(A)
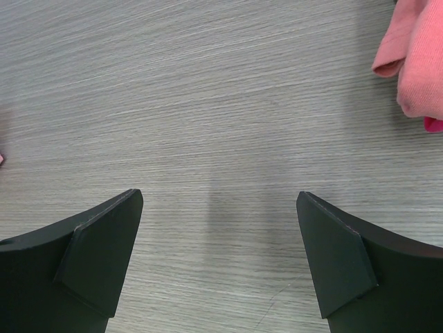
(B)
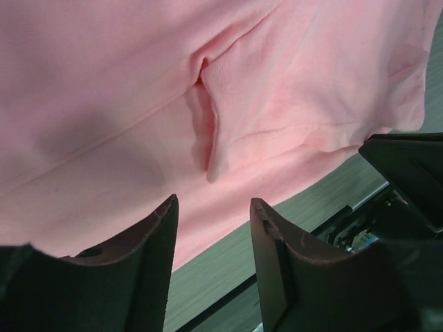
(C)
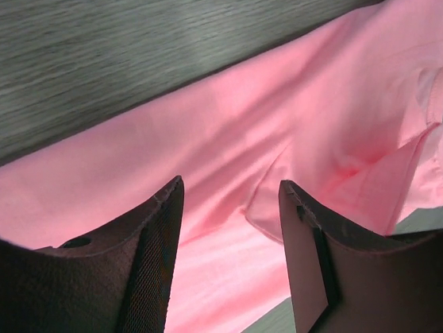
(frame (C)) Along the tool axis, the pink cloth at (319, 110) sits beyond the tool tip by 0.072 m.
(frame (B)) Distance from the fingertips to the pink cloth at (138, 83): 0.071 m.
